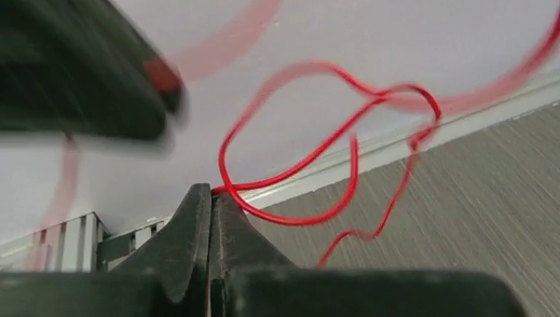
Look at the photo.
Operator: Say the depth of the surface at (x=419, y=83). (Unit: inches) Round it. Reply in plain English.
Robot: The distance from the camera to the surface at (x=419, y=83) is 24 in.
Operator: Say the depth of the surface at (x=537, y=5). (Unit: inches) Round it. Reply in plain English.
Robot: The distance from the camera to the surface at (x=537, y=5) is 23 in.
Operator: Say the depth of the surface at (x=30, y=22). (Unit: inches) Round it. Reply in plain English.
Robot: The distance from the camera to the surface at (x=30, y=22) is 4 in.
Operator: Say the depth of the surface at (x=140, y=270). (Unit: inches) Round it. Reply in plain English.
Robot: The distance from the camera to the surface at (x=140, y=270) is 3 in.
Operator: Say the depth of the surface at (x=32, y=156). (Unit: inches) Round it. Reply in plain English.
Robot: The distance from the camera to the surface at (x=32, y=156) is 21 in.
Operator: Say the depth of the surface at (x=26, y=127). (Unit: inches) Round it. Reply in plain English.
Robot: The distance from the camera to the surface at (x=26, y=127) is 4 in.
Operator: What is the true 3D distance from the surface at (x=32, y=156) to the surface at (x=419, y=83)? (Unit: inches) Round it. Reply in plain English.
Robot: A string stretched from the surface at (x=32, y=156) to the surface at (x=419, y=83) would measure 19 in.
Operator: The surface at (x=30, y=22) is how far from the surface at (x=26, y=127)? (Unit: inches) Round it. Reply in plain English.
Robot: The estimated distance from the surface at (x=30, y=22) to the surface at (x=26, y=127) is 1 in.
